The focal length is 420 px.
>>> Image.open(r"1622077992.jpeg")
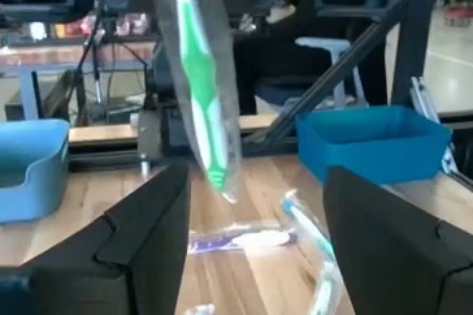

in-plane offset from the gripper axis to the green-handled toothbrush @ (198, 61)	0.7 inches left / 0.9 inches up
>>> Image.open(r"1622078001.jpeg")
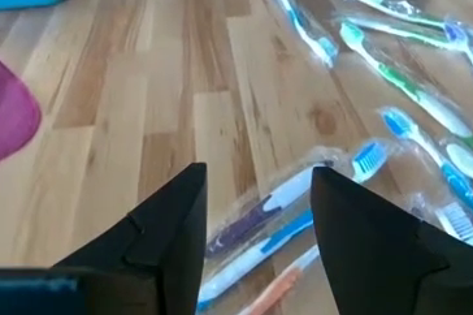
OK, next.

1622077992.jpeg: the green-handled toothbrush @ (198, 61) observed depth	5.9 inches
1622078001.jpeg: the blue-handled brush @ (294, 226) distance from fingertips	6.8 inches
